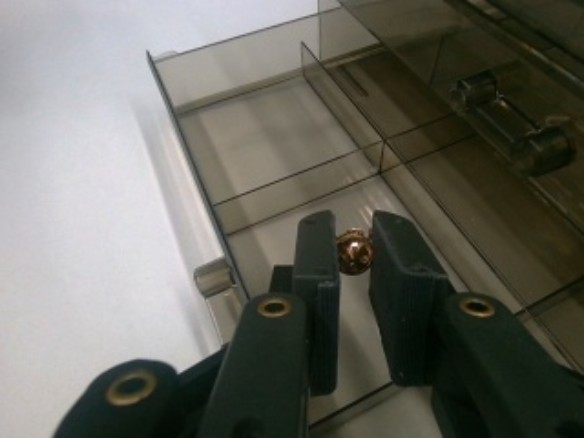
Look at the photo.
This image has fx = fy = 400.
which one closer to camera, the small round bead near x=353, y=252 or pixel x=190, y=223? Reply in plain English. Depth-wise, of the small round bead near x=353, y=252 and pixel x=190, y=223, the nearer is the small round bead near x=353, y=252.
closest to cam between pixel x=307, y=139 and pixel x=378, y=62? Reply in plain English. Between pixel x=307, y=139 and pixel x=378, y=62, the one more in the foreground is pixel x=307, y=139.
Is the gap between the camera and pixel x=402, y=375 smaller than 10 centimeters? yes
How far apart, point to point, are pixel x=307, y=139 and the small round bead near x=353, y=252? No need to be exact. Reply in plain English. Going straight from pixel x=307, y=139 to the small round bead near x=353, y=252 covers 9 centimeters.
